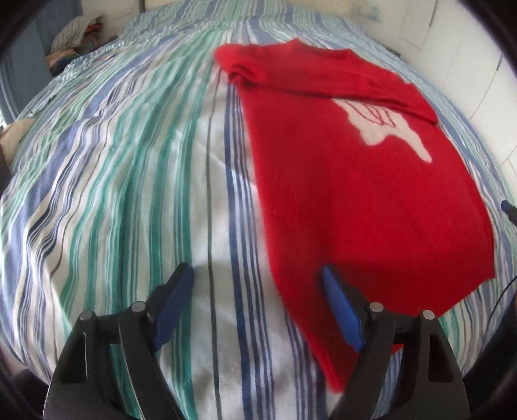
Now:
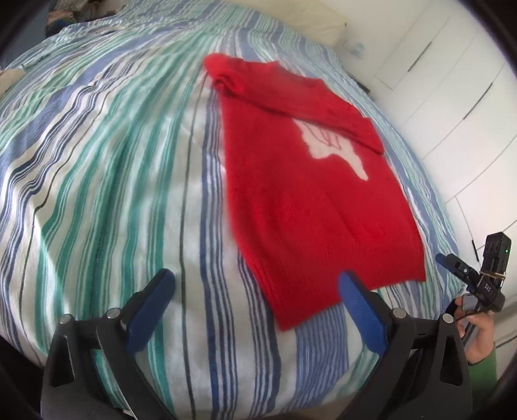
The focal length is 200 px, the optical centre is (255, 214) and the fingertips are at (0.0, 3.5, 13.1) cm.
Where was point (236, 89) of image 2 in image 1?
[256, 79]
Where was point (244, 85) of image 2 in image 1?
[265, 71]
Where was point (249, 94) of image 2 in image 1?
[273, 80]
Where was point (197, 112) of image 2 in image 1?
[213, 117]
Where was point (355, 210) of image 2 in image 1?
[426, 204]
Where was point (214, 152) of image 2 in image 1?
[240, 165]
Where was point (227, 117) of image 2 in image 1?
[251, 114]
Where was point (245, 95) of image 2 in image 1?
[268, 83]
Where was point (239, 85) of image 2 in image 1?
[260, 73]
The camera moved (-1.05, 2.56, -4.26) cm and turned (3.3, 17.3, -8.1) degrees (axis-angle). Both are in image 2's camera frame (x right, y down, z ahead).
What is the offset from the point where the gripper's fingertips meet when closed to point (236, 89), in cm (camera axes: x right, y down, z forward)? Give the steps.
Match in image 1: (256, 79)
Lens distortion: too large to triangulate
Estimated depth ≈ 24.0 cm
Right of the camera ≈ -2.7 cm
Down from the camera ≈ -17.4 cm
Offset = (right, down, depth) − fingertips = (-2.7, -17.4, 24.0) − (0.0, 3.5, 13.1) = (-2.7, -20.9, 10.9) cm
Between the fingers? no
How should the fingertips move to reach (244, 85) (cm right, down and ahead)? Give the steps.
Match in image 1: (265, 71)
Lens distortion: too large to triangulate
Estimated depth ≈ 25.1 cm
Right of the camera ≈ -1.7 cm
Down from the camera ≈ -19.1 cm
Offset = (right, down, depth) − fingertips = (-1.7, -19.1, 25.1) − (0.0, 3.5, 13.1) = (-1.7, -22.6, 12.0) cm
Between the fingers? no
